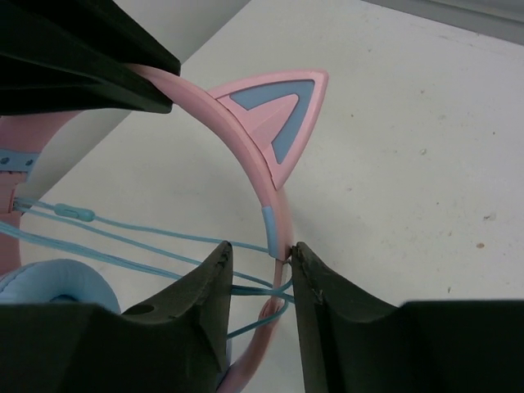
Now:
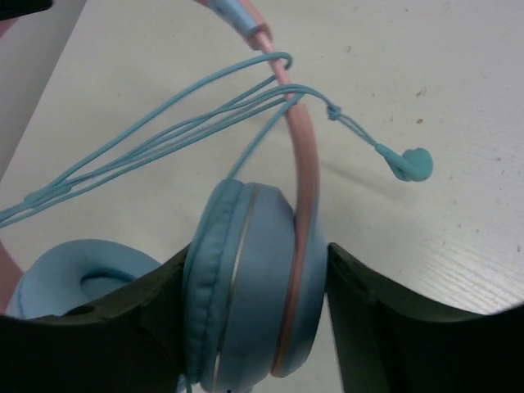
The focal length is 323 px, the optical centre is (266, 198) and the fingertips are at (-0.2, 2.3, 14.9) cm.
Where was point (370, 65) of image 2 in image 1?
[442, 174]
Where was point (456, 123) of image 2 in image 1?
[522, 261]
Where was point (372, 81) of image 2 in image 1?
[439, 189]
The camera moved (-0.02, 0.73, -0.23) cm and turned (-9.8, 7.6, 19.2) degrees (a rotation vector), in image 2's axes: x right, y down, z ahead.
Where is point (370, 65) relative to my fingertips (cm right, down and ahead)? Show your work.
In image 1: (442, 174)
Lens distortion: small
With the camera's turn undone = (442, 174) rotated by (9.8, -7.6, -19.2) degrees = (370, 72)
Disparity in y = 72 - 65 = 7 px, too small to triangulate
Depth by eye ≈ 31.9 cm
Right of the camera = (x - centre x) × depth / focal length = (370 - 266) × 31.9 / 323 = 10.3 cm
Down from the camera = (y - centre y) × depth / focal length = (65 - 198) × 31.9 / 323 = -13.1 cm
From the fingertips = (right, down, depth) - fingertips = (10.3, -13.1, 31.9) - (-0.2, 2.3, 14.9) = (10.5, -15.4, 17.0) cm
Between the fingers? no
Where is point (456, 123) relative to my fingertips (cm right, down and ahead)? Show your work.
In image 1: (522, 261)
Lens distortion: small
With the camera's turn undone = (522, 261) rotated by (9.8, -7.6, -19.2) degrees = (457, 130)
Disparity in y = 130 - 123 = 7 px, too small to triangulate
Depth by eye ≈ 27.9 cm
Right of the camera ≈ 16.7 cm
Down from the camera ≈ -6.6 cm
From the fingertips = (right, down, depth) - fingertips = (16.7, -6.6, 27.9) - (-0.2, 2.3, 14.9) = (16.9, -8.9, 13.0) cm
Between the fingers? no
